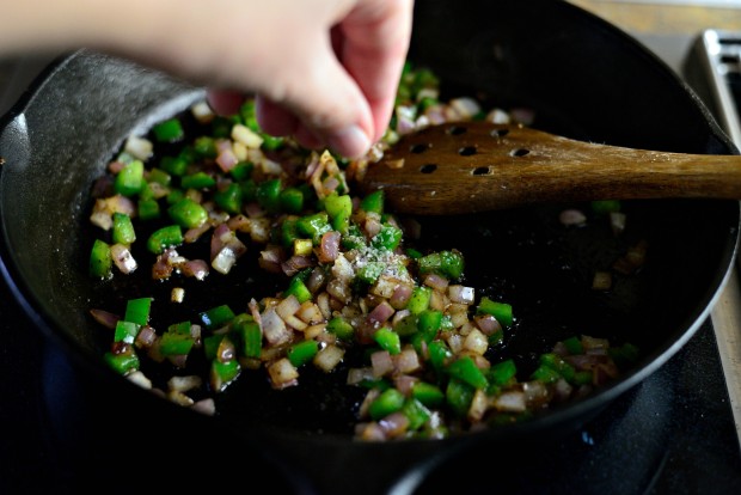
The estimated distance from the green pepper piece located at <442, 263> to the spot at <459, 28> is six inches.
The distance between the camera and the green pepper piece located at <442, 263> comes out to eighteen inches.
Comparing the spot at <291, 395> with the spot at <459, 28>, the nearer to the camera is the spot at <291, 395>.
The camera depth at the spot at <738, 426> is seventeen inches.
The spot at <189, 324> has a depth from the camera of eighteen inches.
